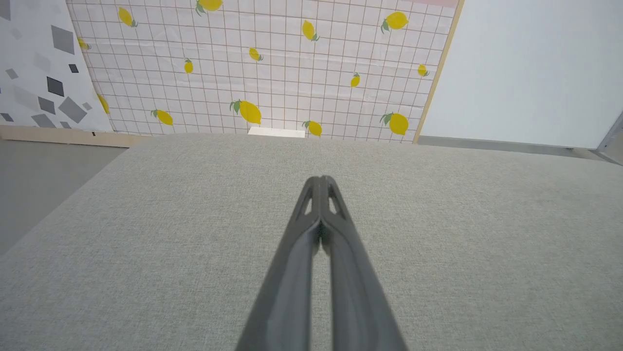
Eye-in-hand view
### What's the camera-distance offset of the spot at pixel (x=216, y=103) beyond the spot at pixel (x=218, y=339) in m? Roughly is fine. Return JSON.
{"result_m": 0.75}

### Depth to the spot at pixel (x=504, y=304), please. Answer in m. Roughly is fine. Return JSON.
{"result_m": 0.21}

### Check which of the spot at pixel (x=54, y=51) and the spot at pixel (x=218, y=138) is farther from the camera. Return JSON.
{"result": "spot at pixel (x=54, y=51)"}

### How far does the camera sit from the spot at pixel (x=63, y=211) in m? Roughly is fine. Return JSON.
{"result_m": 0.27}

